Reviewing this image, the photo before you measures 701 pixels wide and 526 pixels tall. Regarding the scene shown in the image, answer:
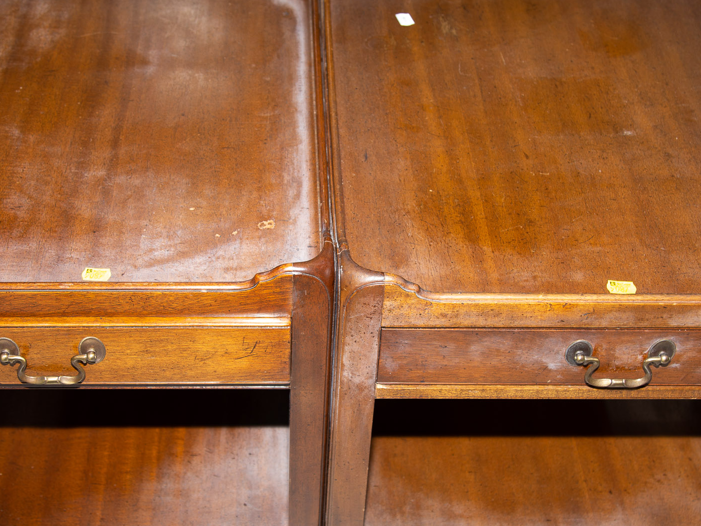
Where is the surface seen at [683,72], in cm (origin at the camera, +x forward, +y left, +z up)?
(143, -50, 29)

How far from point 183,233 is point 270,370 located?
0.20 meters

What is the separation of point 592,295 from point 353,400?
12.1 inches

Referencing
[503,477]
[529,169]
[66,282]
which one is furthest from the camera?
[503,477]

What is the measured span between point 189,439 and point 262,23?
68 cm

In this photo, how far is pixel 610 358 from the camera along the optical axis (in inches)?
44.3

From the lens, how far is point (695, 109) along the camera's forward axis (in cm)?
136

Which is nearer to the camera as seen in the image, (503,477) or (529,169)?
(529,169)

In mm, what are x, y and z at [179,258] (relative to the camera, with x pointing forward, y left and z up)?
(1087, 199, 6)

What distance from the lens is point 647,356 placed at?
1122mm

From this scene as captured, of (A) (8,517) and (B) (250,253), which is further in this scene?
(A) (8,517)

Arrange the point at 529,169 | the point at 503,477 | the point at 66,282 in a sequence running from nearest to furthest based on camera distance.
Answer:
the point at 66,282 < the point at 529,169 < the point at 503,477

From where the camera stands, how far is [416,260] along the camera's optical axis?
3.61ft

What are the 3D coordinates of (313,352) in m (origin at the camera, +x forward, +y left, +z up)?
(1.08, 0.04, -0.11)

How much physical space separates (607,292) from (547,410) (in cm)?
60

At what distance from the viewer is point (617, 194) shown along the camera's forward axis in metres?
1.22

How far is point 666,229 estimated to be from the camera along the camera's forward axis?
1.17m

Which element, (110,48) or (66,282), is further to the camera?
(110,48)

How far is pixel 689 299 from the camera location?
1.06 m

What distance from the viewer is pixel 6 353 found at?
42.2 inches

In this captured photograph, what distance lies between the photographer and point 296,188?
3.92 ft

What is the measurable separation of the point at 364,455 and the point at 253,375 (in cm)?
18

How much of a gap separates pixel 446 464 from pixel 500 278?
1.71 ft
